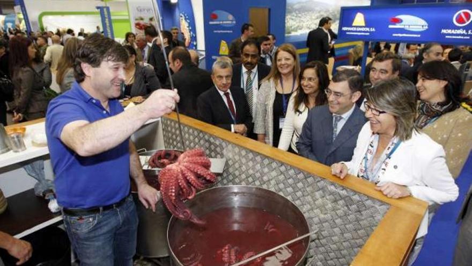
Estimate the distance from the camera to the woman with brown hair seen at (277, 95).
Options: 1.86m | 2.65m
2.65m
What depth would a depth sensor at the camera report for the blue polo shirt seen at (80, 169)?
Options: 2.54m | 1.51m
1.51m
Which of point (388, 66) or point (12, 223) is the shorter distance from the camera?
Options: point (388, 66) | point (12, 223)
point (12, 223)
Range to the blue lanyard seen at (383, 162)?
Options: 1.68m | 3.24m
1.68m
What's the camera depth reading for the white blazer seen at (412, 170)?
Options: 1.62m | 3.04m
1.62m
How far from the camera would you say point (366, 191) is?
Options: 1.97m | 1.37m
1.37m
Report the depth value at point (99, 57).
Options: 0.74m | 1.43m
1.43m
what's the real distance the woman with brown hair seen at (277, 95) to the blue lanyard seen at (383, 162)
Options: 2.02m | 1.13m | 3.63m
1.13m
